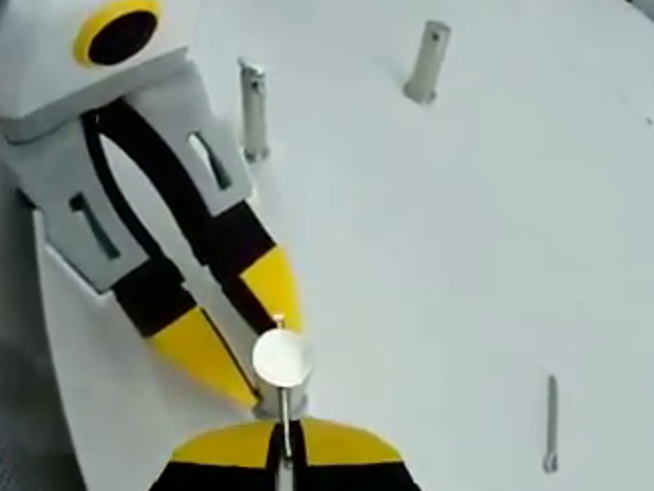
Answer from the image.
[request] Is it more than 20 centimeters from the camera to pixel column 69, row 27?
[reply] No
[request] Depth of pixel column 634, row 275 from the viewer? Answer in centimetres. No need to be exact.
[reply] 25 centimeters
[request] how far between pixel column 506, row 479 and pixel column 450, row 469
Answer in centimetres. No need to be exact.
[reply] 3 centimeters
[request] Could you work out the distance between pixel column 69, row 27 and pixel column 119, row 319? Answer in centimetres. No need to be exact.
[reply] 15 centimeters
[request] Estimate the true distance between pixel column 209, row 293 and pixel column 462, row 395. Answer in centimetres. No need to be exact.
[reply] 14 centimeters
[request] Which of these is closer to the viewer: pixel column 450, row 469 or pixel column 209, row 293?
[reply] Pixel column 450, row 469
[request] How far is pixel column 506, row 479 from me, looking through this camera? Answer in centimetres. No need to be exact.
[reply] 17 centimeters
